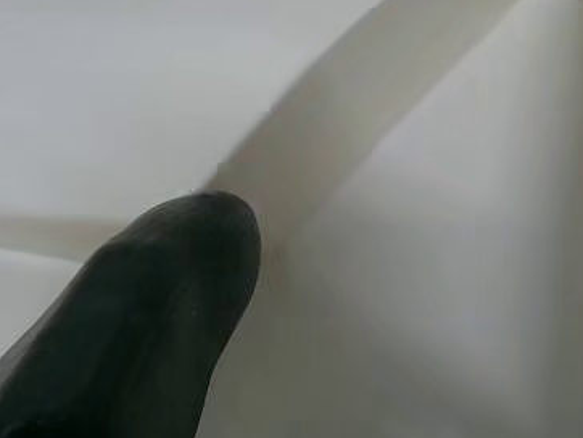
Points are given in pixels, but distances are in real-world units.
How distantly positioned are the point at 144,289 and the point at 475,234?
7.5 cm

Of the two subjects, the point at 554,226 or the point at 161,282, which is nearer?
the point at 161,282

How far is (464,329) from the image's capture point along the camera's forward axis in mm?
119

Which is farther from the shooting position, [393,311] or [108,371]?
[393,311]

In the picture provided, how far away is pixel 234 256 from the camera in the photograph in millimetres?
93

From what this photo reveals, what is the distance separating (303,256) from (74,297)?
0.06m

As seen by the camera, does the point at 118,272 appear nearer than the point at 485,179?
Yes

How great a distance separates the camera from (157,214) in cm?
9.1

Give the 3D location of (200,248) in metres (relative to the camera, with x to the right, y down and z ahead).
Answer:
(-0.011, 0.004, 0.083)

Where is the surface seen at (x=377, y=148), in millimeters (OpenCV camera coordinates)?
(18, -15, 136)

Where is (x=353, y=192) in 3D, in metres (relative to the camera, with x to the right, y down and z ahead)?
(0.012, -0.005, 0.134)

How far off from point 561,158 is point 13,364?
0.342ft

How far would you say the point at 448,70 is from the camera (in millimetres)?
139

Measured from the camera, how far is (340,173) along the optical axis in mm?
133

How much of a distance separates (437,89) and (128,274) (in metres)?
0.09

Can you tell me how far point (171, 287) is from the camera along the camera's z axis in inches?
2.88

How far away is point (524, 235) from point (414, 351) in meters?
0.03

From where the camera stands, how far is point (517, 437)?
0.356 feet

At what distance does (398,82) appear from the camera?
13.4cm

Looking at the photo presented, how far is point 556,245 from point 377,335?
38mm

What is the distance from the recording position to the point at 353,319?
123 millimetres
